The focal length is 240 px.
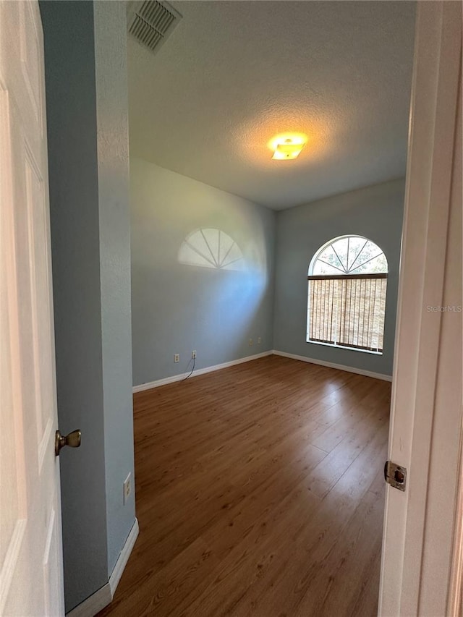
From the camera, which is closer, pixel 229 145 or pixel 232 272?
pixel 229 145

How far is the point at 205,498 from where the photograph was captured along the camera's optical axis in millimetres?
1584

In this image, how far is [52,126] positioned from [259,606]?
81.1 inches

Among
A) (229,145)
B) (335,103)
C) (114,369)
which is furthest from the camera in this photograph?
(229,145)

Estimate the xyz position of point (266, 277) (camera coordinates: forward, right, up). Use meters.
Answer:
(4.98, 0.72, 0.63)

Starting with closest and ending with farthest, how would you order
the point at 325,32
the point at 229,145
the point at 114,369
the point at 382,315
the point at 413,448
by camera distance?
the point at 413,448
the point at 114,369
the point at 325,32
the point at 229,145
the point at 382,315

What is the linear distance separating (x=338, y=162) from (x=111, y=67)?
117 inches

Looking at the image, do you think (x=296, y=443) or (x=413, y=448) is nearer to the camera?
(x=413, y=448)

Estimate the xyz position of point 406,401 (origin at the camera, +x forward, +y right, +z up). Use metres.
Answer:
(0.54, 0.39, -0.20)

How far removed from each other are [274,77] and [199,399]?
3189mm

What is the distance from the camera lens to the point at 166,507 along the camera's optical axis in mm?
1516

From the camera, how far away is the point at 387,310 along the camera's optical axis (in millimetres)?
3748

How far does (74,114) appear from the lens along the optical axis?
88cm

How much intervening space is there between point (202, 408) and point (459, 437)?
2596 mm

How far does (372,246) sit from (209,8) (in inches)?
140

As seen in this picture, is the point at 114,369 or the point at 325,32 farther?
the point at 325,32

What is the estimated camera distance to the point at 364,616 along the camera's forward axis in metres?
1.02

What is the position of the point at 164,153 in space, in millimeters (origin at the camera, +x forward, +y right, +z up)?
(2934, -804, 1860)

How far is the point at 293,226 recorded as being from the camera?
4.81 metres

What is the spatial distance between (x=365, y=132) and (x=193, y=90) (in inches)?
69.3

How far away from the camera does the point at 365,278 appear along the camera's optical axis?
156 inches

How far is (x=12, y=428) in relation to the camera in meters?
0.35

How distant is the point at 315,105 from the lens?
7.05 ft
